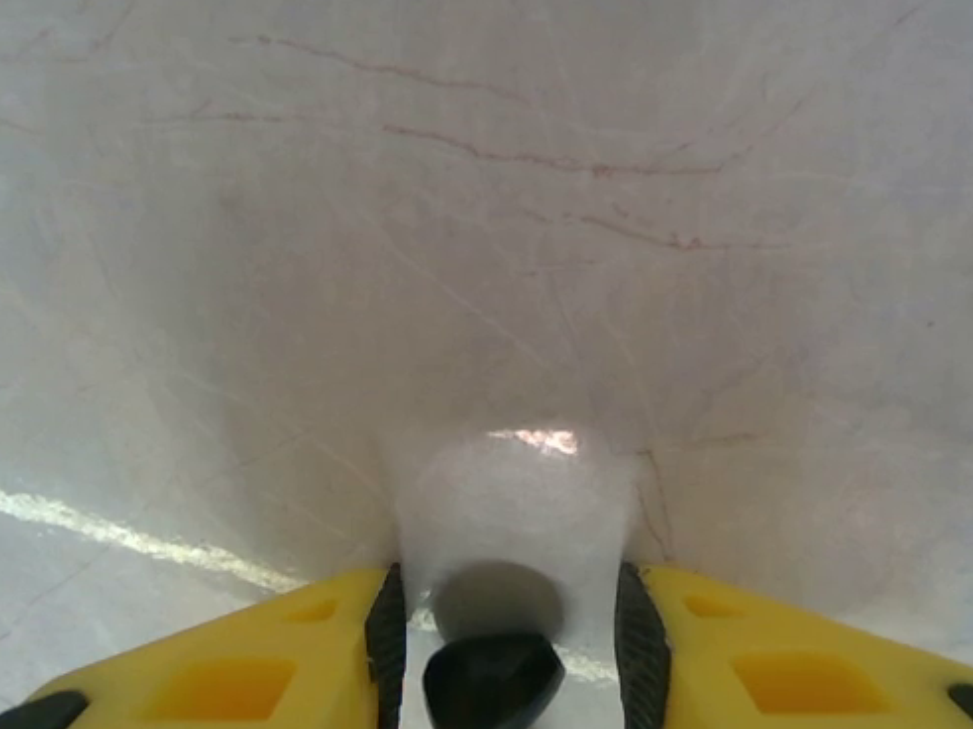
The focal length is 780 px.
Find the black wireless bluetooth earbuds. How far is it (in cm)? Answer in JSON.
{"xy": [492, 698], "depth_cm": 8.8}
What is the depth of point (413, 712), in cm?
10.3
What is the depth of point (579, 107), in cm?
6.6
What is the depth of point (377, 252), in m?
0.073
